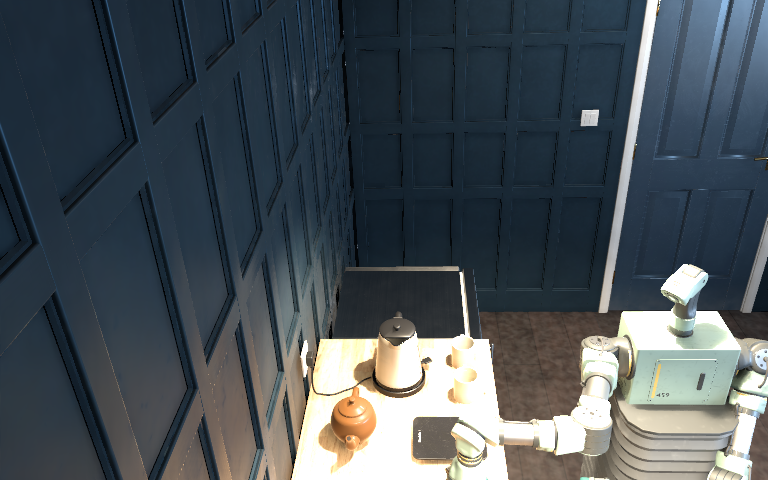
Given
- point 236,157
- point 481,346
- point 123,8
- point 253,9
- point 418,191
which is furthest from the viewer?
point 418,191

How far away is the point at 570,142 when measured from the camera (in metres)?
3.519

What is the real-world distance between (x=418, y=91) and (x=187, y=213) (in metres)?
2.452

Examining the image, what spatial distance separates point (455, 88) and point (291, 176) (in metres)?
1.674

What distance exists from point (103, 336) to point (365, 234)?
3026mm

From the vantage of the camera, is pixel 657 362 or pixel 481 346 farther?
pixel 481 346

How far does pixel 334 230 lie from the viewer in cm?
288.9

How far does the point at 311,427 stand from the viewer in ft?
6.826

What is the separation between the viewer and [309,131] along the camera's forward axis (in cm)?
227.1

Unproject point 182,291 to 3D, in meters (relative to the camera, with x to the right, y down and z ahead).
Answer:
(-0.323, 0.082, 1.061)

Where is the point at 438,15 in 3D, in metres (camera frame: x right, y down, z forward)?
(0.265, -1.093, 3.223)

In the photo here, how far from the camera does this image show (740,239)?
375.4 centimetres

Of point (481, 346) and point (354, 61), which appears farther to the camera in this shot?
point (354, 61)

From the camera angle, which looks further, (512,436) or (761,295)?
(761,295)

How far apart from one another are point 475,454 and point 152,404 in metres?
0.821

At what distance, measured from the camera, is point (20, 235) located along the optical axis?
65.5cm

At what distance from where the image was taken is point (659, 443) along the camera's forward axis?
5.976ft

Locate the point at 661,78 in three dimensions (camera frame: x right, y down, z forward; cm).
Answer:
(139.0, -80.9, 331.6)

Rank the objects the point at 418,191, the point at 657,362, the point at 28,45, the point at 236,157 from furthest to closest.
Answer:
the point at 418,191 > the point at 657,362 > the point at 236,157 > the point at 28,45

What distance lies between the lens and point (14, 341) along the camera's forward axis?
2.134 ft

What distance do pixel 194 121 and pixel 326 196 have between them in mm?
1628

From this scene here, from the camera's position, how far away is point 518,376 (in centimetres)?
357.2

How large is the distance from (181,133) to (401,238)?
2838 millimetres
